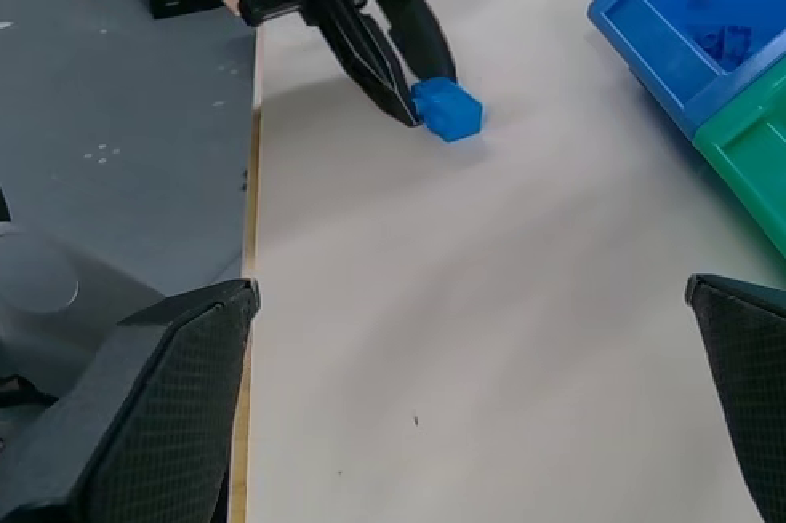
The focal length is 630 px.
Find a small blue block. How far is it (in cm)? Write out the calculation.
Pixel: (450, 112)
Endpoints: (439, 77), (459, 138)
Span in the image = sqrt((459 - 439)**2 + (138 - 77)**2) = 64 px
Actual span ~ 2.9 cm
Distance = focal length * actual span / span in the image = 630 * 2.9 / 64 = 28.5 cm
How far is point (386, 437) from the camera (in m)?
0.192
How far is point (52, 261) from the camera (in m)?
0.371
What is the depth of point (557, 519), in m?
0.176
